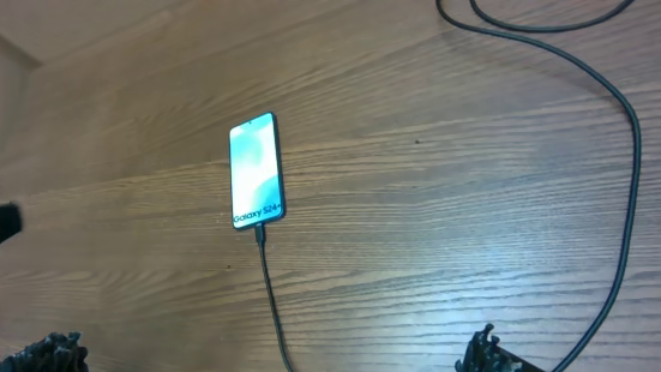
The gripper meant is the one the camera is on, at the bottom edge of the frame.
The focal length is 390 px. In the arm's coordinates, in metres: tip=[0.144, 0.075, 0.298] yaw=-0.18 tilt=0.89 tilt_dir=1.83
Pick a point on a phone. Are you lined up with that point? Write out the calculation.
Phone: pixel (257, 168)
Spot straight below the gripper: (434, 358)
Offset right in the image ≈ -0.192 m
Offset up in the image ≈ 0.238 m
Image right, in the arm's axes = (cos(yaw), sin(yaw)) = (cos(-0.18), sin(-0.18)) = (0.984, -0.179)
Image up, in the arm's axes = (-sin(yaw), cos(yaw)) = (0.179, 0.984)
Move = offset right × image right + offset up × image up = -0.192 × (0.984, -0.179) + 0.238 × (0.179, 0.984) = (-0.146, 0.269) m
New position = tip + move = (0.144, 0.075) + (-0.146, 0.269) = (-0.002, 0.344) m
Distance to move = √((-0.146)² + 0.269²) = 0.306 m
Lined up (within 0.02 m)? 0.306 ≥ 0.02, so no
